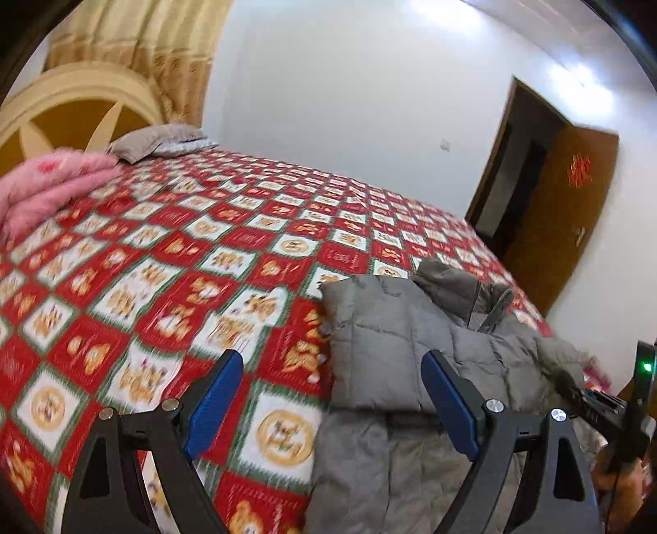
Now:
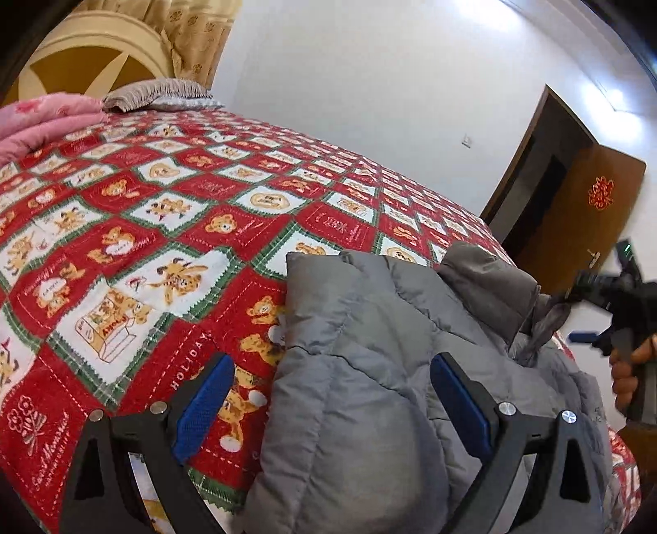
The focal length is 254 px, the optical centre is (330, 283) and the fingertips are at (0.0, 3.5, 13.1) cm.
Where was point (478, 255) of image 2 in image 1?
[438, 265]
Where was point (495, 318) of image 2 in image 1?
[455, 306]
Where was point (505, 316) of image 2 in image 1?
[461, 304]
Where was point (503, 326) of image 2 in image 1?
[460, 311]
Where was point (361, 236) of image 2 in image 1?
[359, 263]
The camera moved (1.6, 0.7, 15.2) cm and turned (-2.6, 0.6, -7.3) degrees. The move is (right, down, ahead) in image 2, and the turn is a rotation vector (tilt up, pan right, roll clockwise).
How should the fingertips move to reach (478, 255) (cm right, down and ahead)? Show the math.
Match in image 1: (438, 265)
Lens distortion: too large to triangulate
Depth ≈ 25.1 cm
Right of the camera ≈ 16.7 cm
Down from the camera ≈ -3.2 cm
From the fingertips = (right, down, depth) − fingertips = (16.7, -3.2, 25.1) − (0.0, 3.5, 13.1) = (16.7, -6.7, 12.0) cm
Is that point where the fingertips would close? no
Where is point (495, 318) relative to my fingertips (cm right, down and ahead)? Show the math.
Match in image 1: (455, 306)
Lens distortion: too large to triangulate
Depth ≈ 22.4 cm
Right of the camera ≈ 17.3 cm
Down from the camera ≈ 3.7 cm
From the fingertips = (right, down, depth) − fingertips = (17.3, 3.7, 22.4) − (0.0, 3.5, 13.1) = (17.3, 0.2, 9.3) cm
Is that point where the fingertips would close? no
